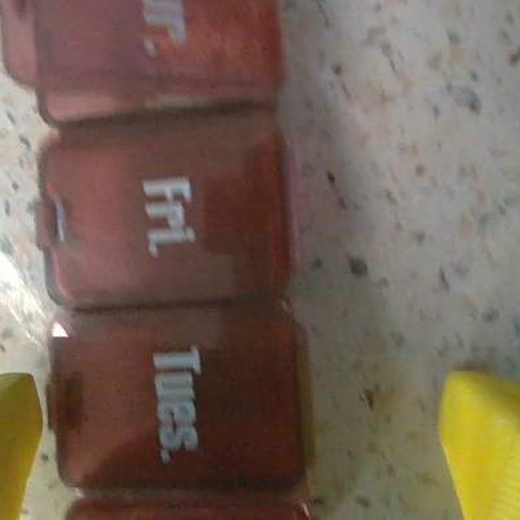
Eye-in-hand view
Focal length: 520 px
I want to know the distance between the gripper fingertips and the containers at (x=164, y=241). (Unit: metres) Round it. Leave out the unit.
0.03
